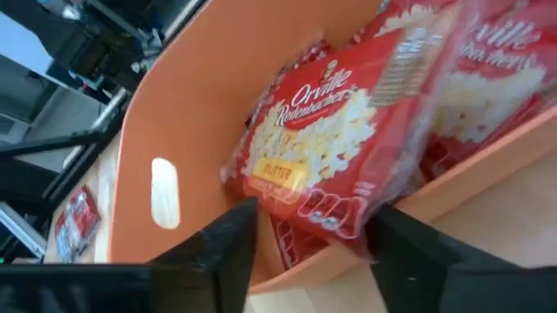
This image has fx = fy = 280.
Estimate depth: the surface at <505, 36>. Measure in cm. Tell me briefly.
Seen from the camera, the surface at <505, 36> lies at a depth of 13.8 cm.
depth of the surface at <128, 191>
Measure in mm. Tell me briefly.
The surface at <128, 191> is at a depth of 165 mm.
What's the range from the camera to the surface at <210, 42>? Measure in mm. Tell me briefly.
Relative to the camera, the surface at <210, 42> sits at a depth of 232 mm.
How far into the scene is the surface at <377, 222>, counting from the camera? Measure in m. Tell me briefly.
The surface at <377, 222> lies at roughly 0.088 m from the camera.
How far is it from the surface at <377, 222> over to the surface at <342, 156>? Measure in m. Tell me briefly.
Measured in 3D, the distance from the surface at <377, 222> to the surface at <342, 156> is 0.031 m.
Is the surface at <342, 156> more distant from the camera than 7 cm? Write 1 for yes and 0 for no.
1
